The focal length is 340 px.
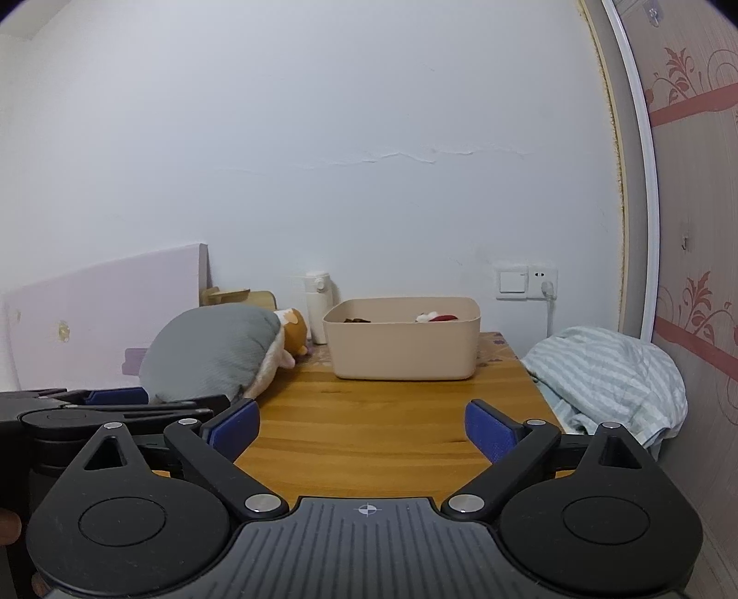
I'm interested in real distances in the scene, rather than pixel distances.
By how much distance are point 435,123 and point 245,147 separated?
504 millimetres

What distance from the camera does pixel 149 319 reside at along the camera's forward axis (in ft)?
2.927

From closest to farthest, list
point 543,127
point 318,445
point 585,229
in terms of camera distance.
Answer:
point 318,445 → point 543,127 → point 585,229

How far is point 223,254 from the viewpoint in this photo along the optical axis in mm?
901

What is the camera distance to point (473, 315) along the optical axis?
0.719 meters

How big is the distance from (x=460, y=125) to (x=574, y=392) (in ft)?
2.196

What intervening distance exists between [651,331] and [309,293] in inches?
35.81

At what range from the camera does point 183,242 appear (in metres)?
0.903

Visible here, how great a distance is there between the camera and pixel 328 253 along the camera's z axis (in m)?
0.869

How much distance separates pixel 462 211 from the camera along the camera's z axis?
0.800 meters

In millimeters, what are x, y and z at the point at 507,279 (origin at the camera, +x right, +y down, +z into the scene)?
(365, -113, 831)

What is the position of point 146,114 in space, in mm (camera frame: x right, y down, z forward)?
(-713, -679, 798)

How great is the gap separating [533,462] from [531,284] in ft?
2.832

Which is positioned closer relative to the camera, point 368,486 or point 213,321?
point 368,486

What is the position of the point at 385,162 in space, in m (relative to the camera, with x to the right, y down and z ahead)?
(0.048, -0.398, 0.788)

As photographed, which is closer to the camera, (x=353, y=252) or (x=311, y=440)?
(x=311, y=440)

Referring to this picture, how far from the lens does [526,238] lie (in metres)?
0.798

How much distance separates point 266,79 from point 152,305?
0.732m

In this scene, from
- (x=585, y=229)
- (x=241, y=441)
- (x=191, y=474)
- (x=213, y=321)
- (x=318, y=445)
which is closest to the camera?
(x=191, y=474)

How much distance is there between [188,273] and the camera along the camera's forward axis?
86.7cm

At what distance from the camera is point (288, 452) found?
0.444 meters

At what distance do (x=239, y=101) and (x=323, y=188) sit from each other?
1.238ft

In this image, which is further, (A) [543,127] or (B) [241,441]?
(A) [543,127]
